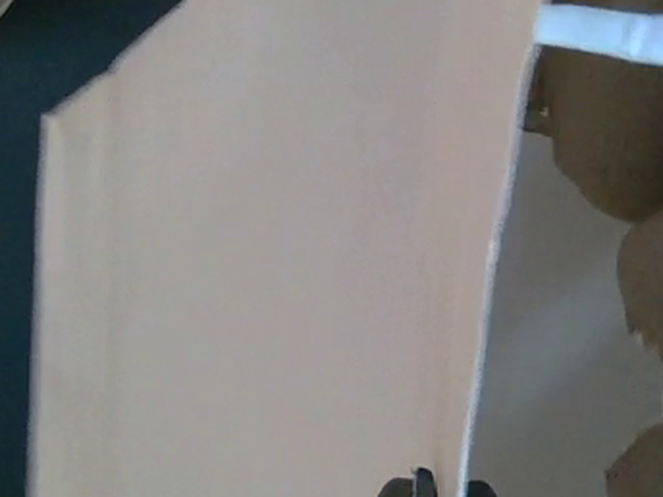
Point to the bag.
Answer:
(259, 330)

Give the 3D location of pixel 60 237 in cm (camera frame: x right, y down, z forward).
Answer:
(-12.5, -0.5, 37.2)

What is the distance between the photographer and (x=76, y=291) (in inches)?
14.11

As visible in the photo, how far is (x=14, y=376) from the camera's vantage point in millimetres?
363

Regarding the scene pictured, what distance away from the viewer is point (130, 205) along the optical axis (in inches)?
12.88

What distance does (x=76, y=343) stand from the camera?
35.1 centimetres

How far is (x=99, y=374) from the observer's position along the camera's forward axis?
1.084 ft

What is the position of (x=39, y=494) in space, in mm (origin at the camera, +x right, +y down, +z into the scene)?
(-126, 108, 347)

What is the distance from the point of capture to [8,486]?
350mm

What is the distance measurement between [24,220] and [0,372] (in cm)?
7.2

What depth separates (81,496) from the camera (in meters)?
0.328

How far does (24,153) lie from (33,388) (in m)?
0.115

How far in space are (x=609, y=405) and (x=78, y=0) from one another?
332mm

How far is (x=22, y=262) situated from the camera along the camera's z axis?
1.236 feet
